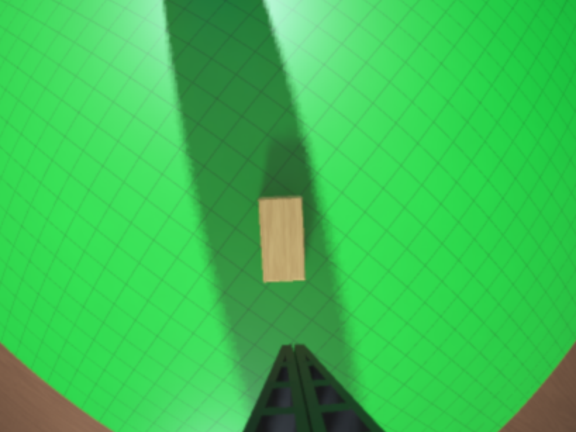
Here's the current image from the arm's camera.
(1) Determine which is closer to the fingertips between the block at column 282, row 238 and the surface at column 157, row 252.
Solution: The block at column 282, row 238
